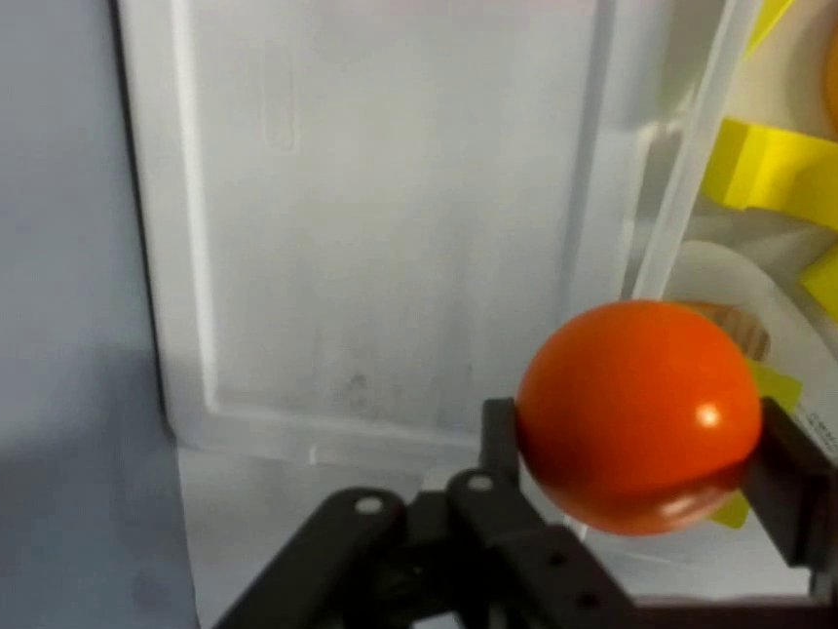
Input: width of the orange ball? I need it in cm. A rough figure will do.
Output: 5
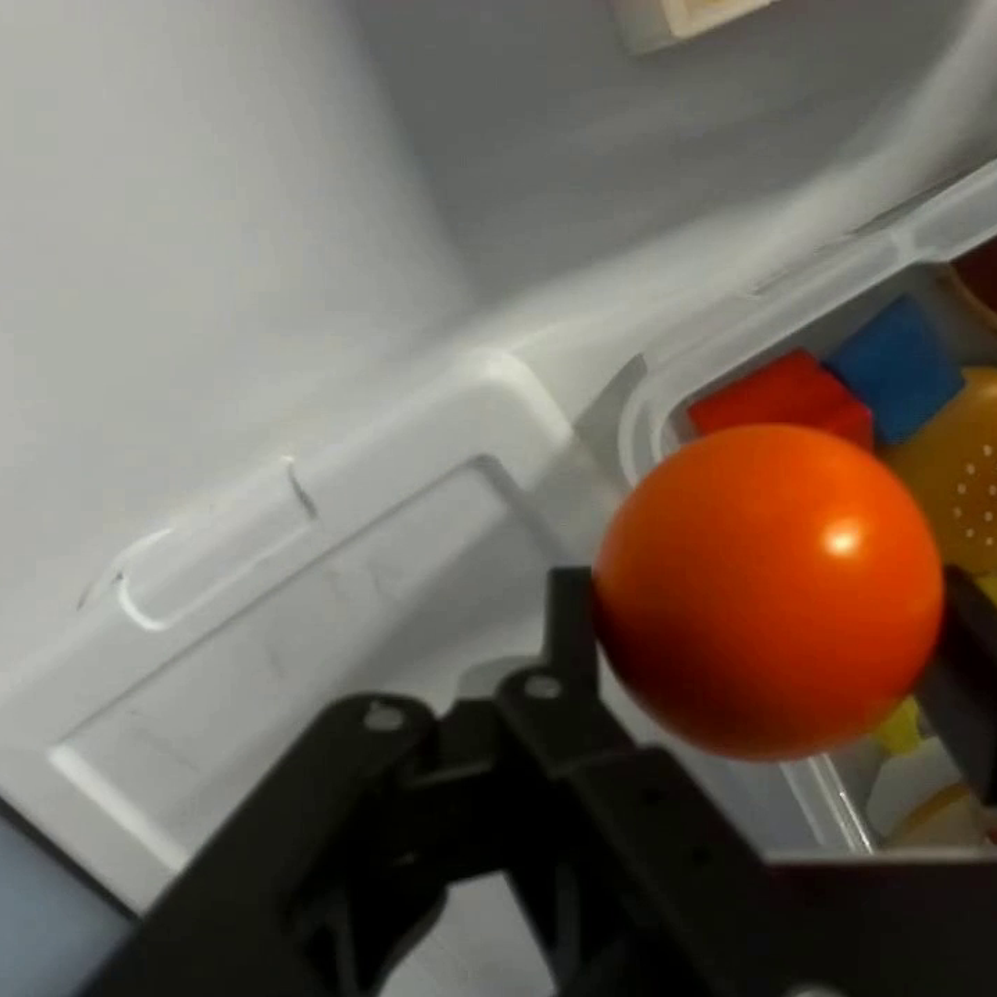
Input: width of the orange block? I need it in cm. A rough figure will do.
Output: 5
